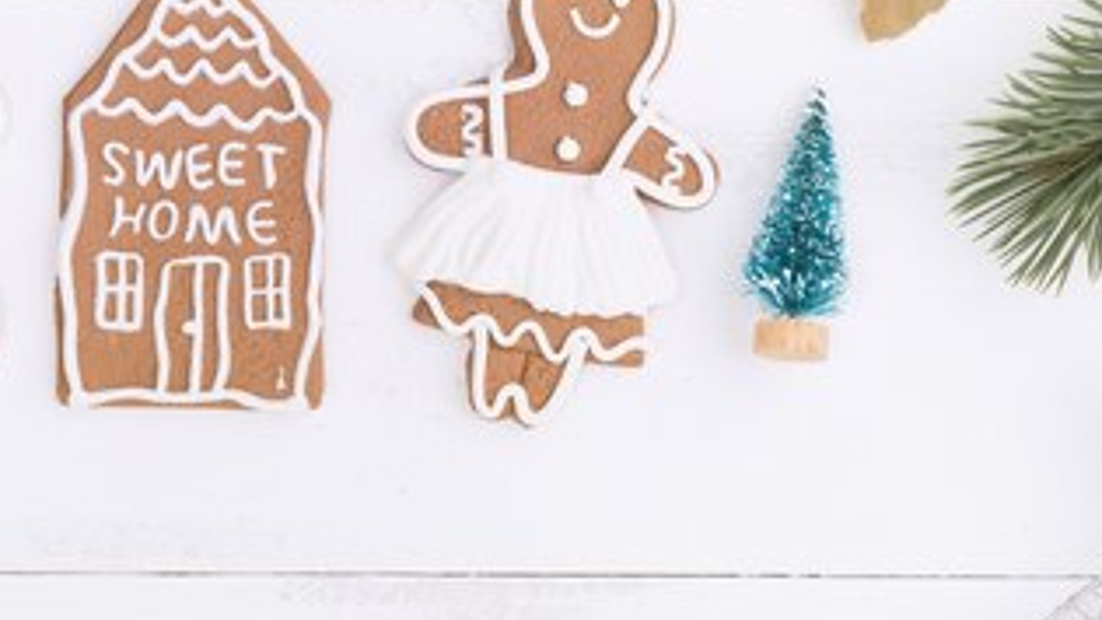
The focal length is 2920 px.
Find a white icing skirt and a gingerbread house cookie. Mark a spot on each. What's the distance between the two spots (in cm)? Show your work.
White icing skirt: pixel (544, 239), depth: about 64.2 cm
Gingerbread house cookie: pixel (194, 208), depth: about 64.6 cm
Offset in the image plane: about 7.7 cm
Depth offset = 64.6 - 64.2 = 0.4 cm
Distance = sqrt(offset in the image plane^2 + depth offset^2) = sqrt(7.7^2 + 0.4^2) = 7.7 cm
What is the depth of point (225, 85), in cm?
64.4
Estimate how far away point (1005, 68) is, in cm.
65.0
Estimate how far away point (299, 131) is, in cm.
64.6
